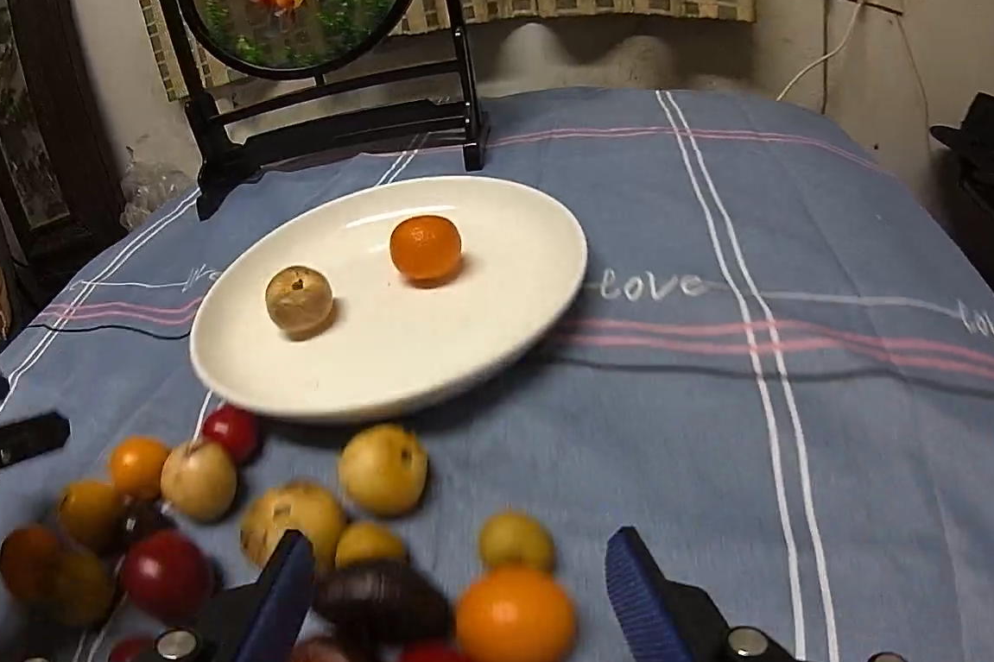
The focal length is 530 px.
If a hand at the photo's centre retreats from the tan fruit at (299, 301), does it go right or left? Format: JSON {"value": "right"}
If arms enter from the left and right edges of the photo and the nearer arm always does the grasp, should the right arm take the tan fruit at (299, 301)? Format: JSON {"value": "no"}
